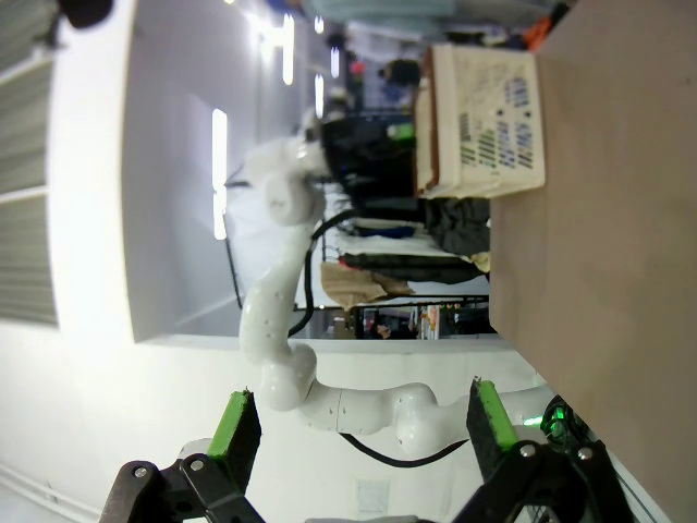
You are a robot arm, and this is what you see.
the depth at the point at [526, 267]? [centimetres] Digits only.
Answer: 75.0
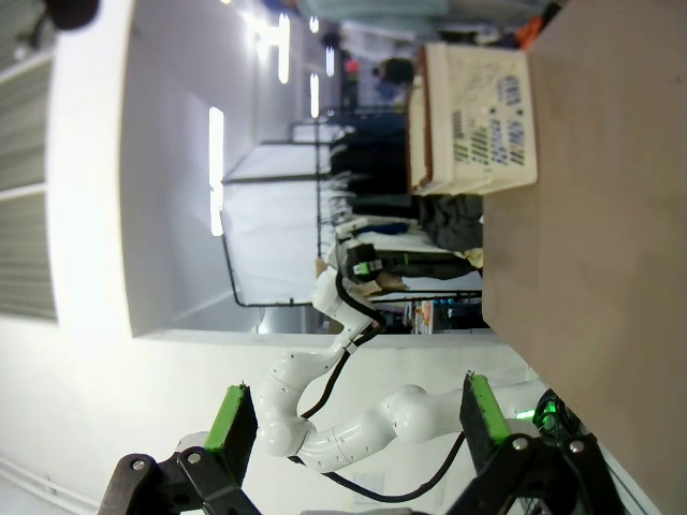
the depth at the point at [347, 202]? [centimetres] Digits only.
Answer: 201.6
